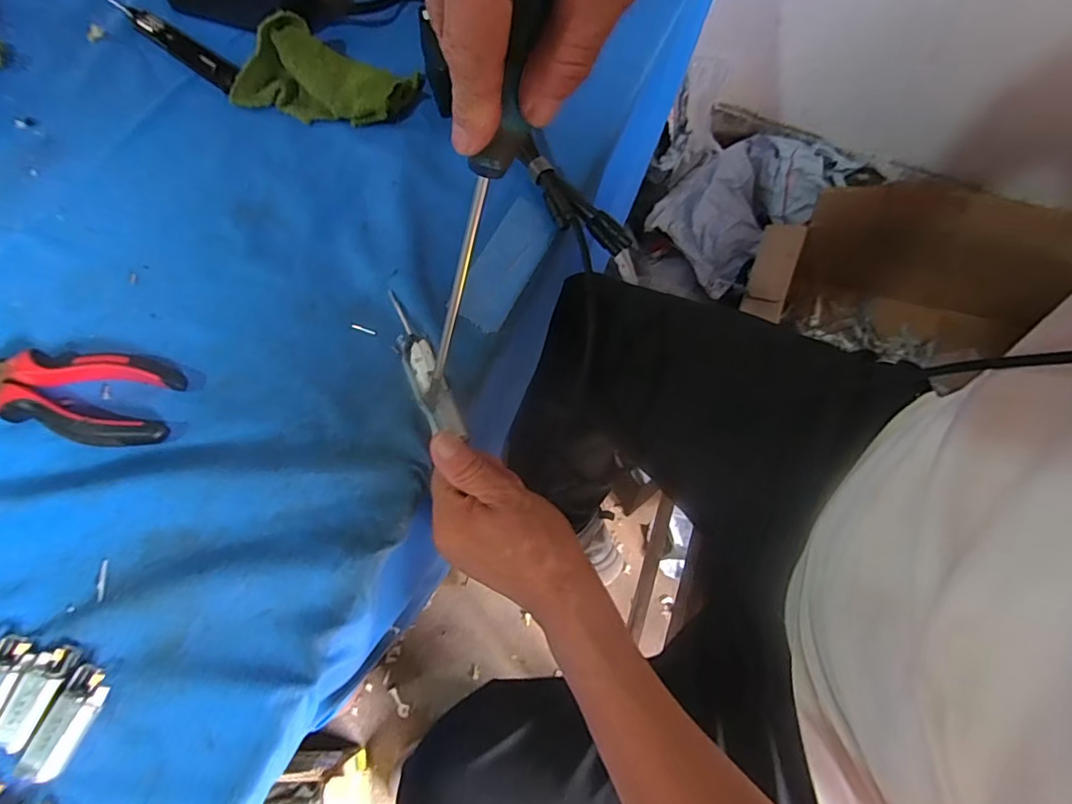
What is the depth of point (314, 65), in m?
0.427
